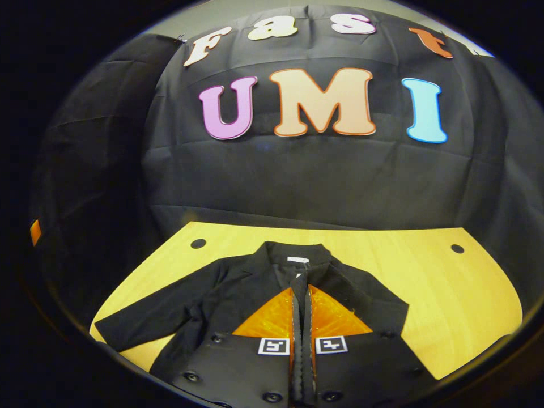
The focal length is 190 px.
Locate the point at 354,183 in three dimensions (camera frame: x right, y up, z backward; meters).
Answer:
(0.289, 0.090, -0.614)

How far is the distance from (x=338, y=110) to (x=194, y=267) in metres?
0.71

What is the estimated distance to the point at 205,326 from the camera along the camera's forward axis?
0.26 m

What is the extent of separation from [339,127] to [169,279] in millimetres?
733

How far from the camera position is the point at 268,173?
2.331 feet

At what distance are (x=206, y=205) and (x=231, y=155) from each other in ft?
0.98

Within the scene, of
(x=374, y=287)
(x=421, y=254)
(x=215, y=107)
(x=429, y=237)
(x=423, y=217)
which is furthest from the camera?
(x=215, y=107)

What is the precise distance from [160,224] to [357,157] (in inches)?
45.32

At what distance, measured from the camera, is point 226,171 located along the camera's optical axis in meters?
0.76

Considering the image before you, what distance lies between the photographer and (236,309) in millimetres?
303

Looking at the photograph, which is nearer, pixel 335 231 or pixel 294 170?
pixel 335 231

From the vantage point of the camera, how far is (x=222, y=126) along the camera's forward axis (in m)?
0.70

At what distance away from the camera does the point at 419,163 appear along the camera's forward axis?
1.625ft

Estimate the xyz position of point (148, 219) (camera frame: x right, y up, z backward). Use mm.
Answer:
(-786, -80, -980)

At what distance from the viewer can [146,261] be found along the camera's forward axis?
1.517ft

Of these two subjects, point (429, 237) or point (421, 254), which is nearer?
point (421, 254)

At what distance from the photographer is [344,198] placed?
2.115ft

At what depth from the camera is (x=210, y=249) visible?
527 millimetres

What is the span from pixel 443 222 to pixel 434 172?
0.792 feet

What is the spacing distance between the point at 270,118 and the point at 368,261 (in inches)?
24.60

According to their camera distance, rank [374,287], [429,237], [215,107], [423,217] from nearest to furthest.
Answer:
[374,287] < [429,237] < [423,217] < [215,107]

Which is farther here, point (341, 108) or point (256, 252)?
point (341, 108)

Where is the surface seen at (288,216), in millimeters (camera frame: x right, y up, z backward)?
(65, -54, -748)
